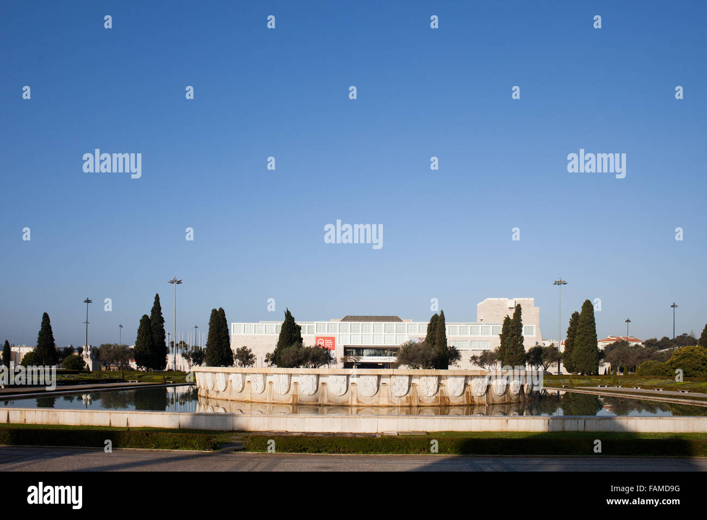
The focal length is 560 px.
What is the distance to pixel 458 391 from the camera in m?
30.0

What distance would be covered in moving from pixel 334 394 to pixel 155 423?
11.1m

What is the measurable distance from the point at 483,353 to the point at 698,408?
49611mm

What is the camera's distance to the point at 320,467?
1426cm

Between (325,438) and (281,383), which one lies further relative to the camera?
(281,383)

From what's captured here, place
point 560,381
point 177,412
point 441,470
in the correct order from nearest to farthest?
1. point 441,470
2. point 177,412
3. point 560,381

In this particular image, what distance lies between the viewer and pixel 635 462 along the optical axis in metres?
15.3

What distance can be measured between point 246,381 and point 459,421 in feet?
53.3

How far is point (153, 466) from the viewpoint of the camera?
14.2 meters

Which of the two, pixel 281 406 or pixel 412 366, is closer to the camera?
pixel 281 406

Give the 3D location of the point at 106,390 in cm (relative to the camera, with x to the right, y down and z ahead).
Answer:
(-1774, 941, 4016)

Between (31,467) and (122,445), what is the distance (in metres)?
3.02

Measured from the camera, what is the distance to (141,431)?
17.8 meters

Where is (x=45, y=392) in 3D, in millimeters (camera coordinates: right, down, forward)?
(-19311, 8301, 35000)

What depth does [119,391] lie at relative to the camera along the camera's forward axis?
4069 centimetres

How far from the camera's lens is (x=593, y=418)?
2000 cm

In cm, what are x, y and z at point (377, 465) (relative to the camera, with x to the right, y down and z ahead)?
(63, 534, 1452)

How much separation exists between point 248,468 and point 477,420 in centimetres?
902

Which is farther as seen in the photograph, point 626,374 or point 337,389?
point 626,374

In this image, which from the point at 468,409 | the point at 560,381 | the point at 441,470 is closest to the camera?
the point at 441,470

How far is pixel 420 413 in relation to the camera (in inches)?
1091

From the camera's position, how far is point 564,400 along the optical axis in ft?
124

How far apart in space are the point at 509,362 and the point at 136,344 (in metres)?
45.1
